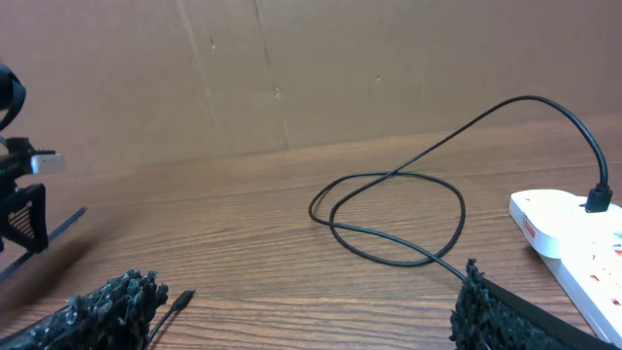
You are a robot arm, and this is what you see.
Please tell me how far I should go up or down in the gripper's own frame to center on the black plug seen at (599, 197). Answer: down by 5.9 centimetres
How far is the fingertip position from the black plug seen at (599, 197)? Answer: 30.3 centimetres
